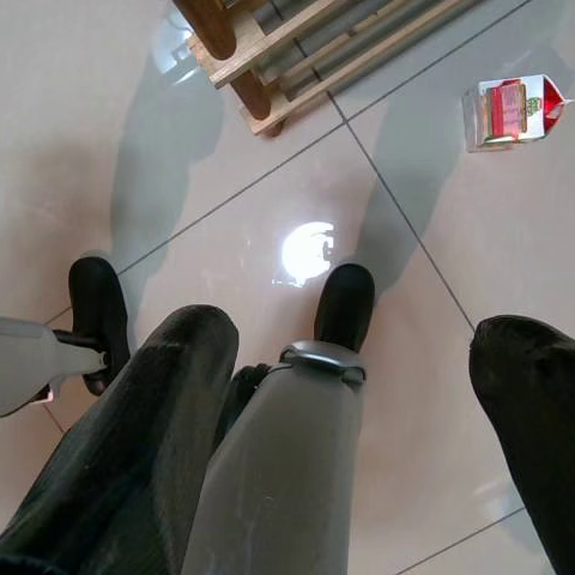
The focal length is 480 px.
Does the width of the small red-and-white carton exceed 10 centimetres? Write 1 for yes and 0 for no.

0

